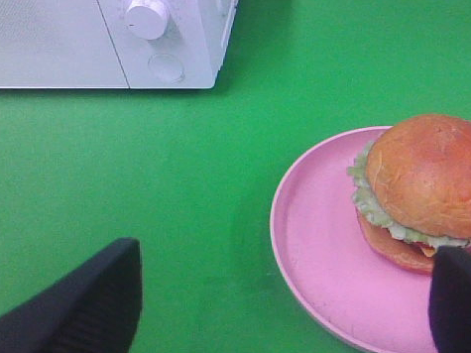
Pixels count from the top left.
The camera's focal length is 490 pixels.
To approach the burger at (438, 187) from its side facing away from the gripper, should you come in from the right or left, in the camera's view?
right
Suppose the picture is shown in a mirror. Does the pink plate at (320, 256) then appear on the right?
no
